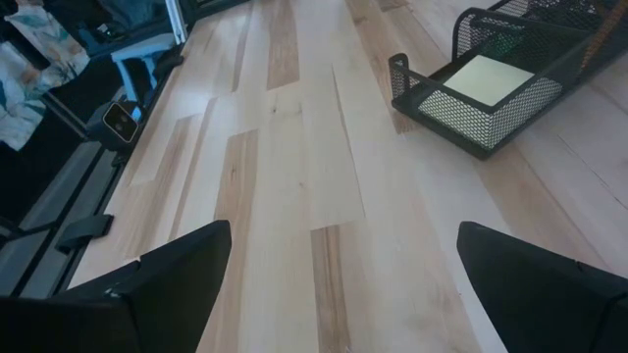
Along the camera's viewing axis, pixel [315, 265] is 23 cm out.
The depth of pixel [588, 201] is 20 cm.
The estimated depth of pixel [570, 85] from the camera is 25 cm.
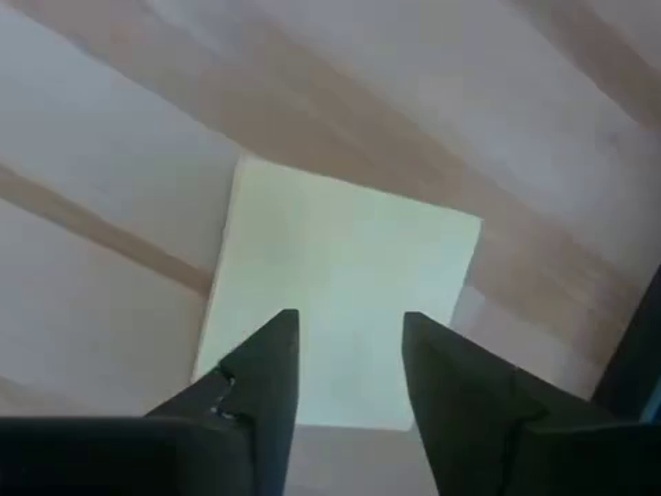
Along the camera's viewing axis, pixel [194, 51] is 12 cm out.
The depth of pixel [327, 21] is 14 cm.
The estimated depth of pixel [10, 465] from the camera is 3 cm.
